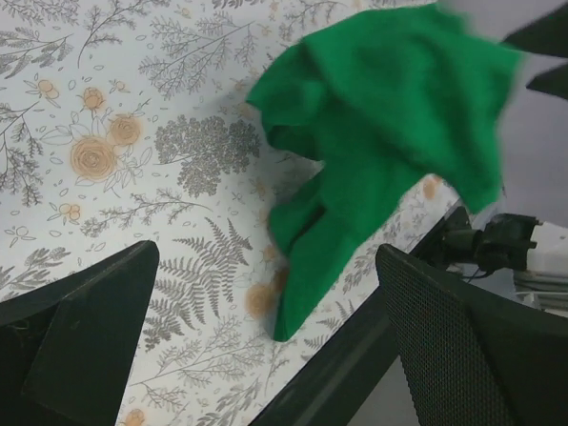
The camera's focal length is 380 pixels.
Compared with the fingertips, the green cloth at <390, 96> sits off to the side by 9.8 cm to the right.
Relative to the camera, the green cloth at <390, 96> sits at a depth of 29.6 cm.
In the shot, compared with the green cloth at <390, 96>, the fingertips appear lower.
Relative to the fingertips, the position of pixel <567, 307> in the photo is lower.
